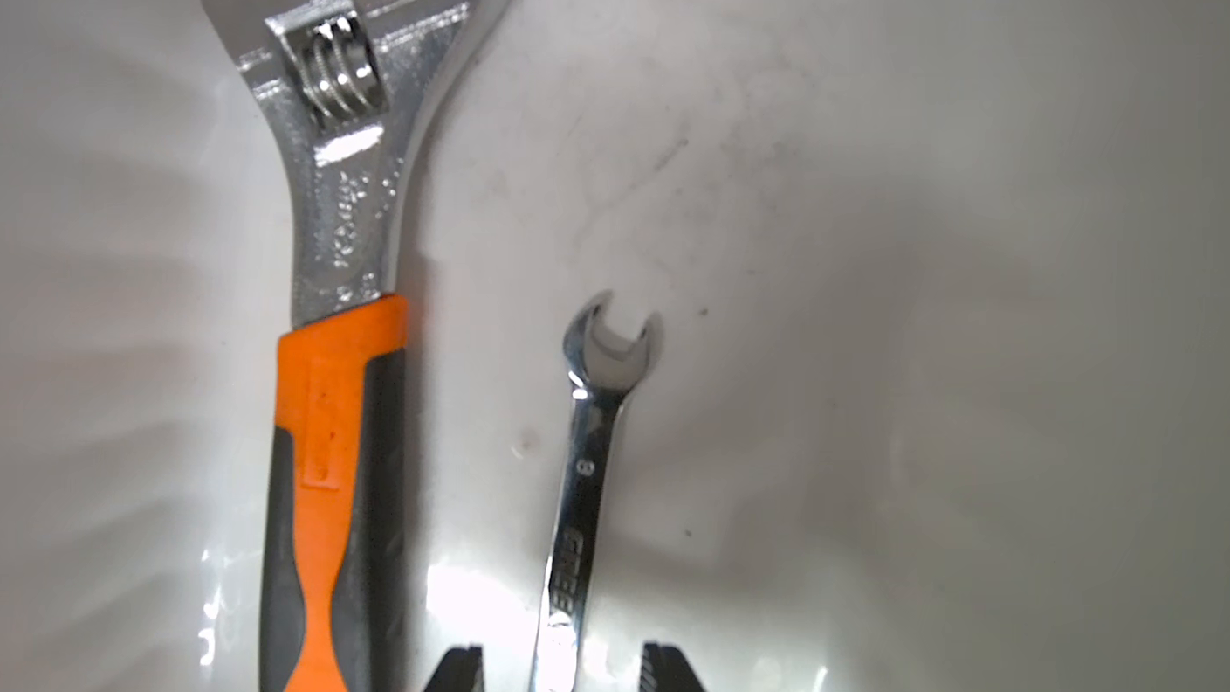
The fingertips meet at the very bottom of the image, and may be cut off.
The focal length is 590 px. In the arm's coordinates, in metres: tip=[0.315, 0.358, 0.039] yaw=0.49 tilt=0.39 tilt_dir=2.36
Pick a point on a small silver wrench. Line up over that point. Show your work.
Small silver wrench: at (579, 512)
Where the gripper would land: (569, 604)
Offset right in the image ≈ 0.002 m
Offset up in the image ≈ 0.018 m
Image right, in the arm's axes = (cos(yaw), sin(yaw)) = (cos(0.49), sin(0.49)) = (0.882, 0.471)
Image up, in the arm's axes = (-sin(yaw), cos(yaw)) = (-0.471, 0.882)
Move = offset right × image right + offset up × image up = 0.002 × (0.882, 0.471) + 0.018 × (-0.471, 0.882) = (-0.007, 0.017) m
Target = tip + move = (0.315, 0.358) + (-0.007, 0.017) = (0.308, 0.375) m
Distance to move = √((-0.007)² + 0.017²) = 0.018 m
Already lined up (within 0.02 m)? 0.018 < 0.02, so yes
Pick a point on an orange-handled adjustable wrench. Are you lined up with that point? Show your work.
Orange-handled adjustable wrench: at (342, 258)
Where the gripper would land: (569, 604)
Offset right in the image ≈ -0.040 m
Offset up in the image ≈ 0.063 m
Image right, in the arm's axes = (cos(yaw), sin(yaw)) = (cos(0.49), sin(0.49)) = (0.882, 0.471)
Image up, in the arm's axes = (-sin(yaw), cos(yaw)) = (-0.471, 0.882)
Move = offset right × image right + offset up × image up = -0.040 × (0.882, 0.471) + 0.063 × (-0.471, 0.882) = (-0.065, 0.037) m
Target = tip + move = (0.315, 0.358) + (-0.065, 0.037) = (0.250, 0.395) m
Distance to move = √((-0.065)² + 0.037²) = 0.075 m
Lined up (within 0.02 m)? 0.075 ≥ 0.02, so no
